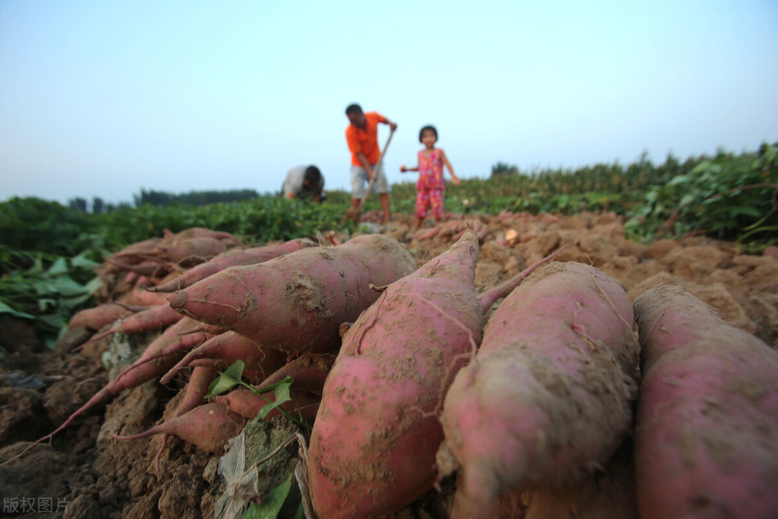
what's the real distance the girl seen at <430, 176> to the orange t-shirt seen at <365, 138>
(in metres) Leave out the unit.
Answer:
0.96
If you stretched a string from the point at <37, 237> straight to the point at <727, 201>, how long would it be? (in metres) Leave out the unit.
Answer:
5.45
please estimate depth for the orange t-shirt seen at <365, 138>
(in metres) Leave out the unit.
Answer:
4.98
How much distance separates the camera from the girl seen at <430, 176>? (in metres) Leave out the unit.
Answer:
4.83
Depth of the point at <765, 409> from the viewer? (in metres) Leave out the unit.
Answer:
1.20
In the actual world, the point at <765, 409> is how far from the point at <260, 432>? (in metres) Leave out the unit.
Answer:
1.69
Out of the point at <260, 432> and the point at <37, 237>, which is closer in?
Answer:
point at <260, 432>
